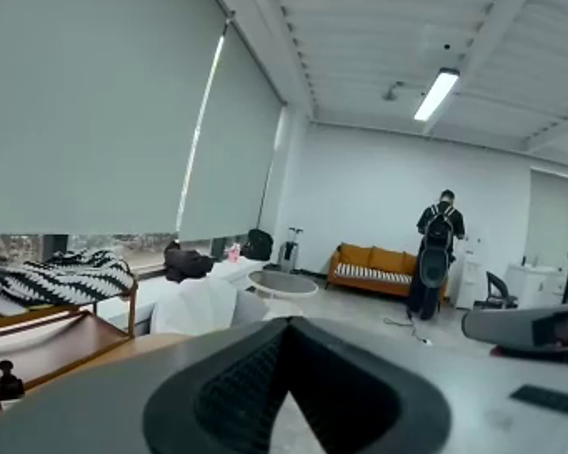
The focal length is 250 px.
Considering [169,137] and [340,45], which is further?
[340,45]

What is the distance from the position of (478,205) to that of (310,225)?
9.460 feet

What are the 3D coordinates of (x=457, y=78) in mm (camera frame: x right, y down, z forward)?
(1606, -1318, 1790)

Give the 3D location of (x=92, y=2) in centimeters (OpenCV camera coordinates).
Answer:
(-87.2, -98.2, 68.9)

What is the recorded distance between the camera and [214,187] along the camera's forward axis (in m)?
2.13

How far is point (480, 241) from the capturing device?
3.54 m

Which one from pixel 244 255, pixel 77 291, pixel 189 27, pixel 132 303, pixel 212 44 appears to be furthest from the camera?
pixel 244 255

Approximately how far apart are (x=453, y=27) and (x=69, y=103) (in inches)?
112.32

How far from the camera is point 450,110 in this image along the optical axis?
3043 mm

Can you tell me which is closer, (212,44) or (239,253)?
(212,44)

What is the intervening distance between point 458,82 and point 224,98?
2586 millimetres

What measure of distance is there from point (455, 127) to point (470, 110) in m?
0.71

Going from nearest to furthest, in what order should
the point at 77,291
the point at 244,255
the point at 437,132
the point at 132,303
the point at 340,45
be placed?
the point at 77,291
the point at 132,303
the point at 340,45
the point at 244,255
the point at 437,132

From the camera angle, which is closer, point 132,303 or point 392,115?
point 132,303

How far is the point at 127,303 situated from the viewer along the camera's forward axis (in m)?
1.24

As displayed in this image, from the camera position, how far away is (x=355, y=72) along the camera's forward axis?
9.033 ft

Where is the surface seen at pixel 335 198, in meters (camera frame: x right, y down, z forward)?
(0.880, -0.474, 4.190)

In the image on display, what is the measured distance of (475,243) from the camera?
3564 mm

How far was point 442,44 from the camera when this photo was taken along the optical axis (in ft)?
5.99

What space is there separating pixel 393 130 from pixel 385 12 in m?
2.44

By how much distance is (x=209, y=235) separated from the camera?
7.254 ft

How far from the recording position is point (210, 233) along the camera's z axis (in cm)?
223.9

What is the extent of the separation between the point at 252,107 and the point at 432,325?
3271mm
